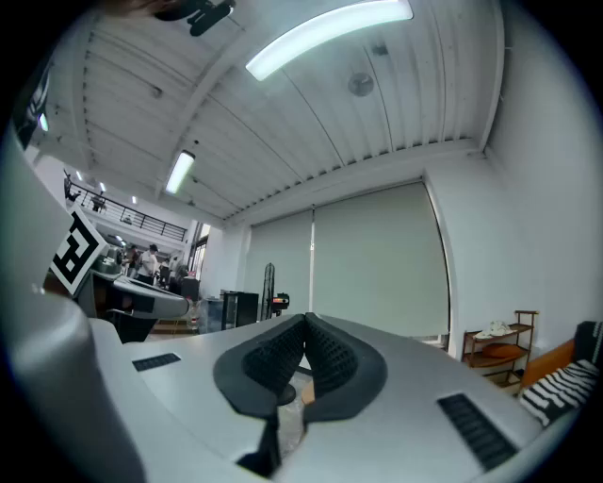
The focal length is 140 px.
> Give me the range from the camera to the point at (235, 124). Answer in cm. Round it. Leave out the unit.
144
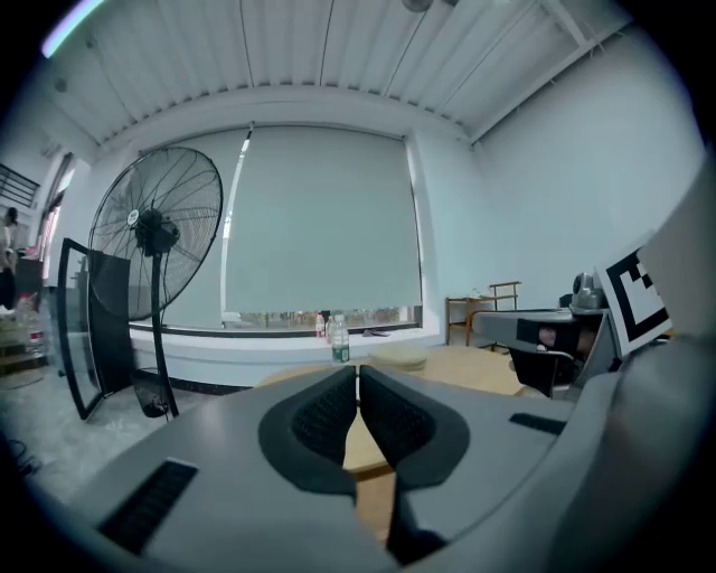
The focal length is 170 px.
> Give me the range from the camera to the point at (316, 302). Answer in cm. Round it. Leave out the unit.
142
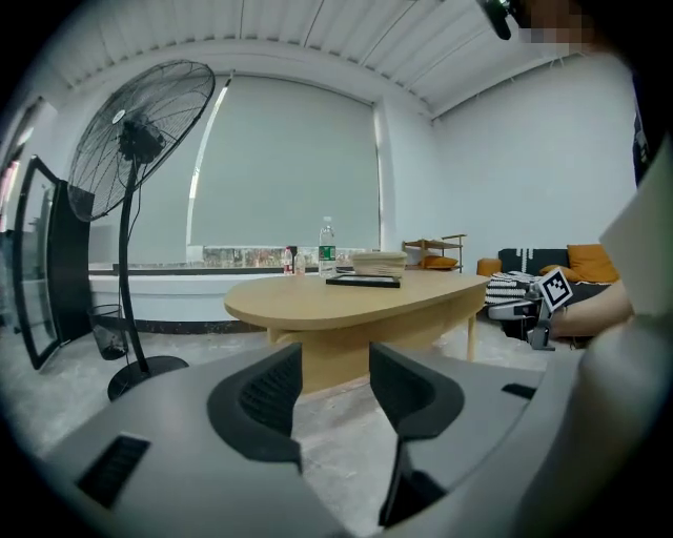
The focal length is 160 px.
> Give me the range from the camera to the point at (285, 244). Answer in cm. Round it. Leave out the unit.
135
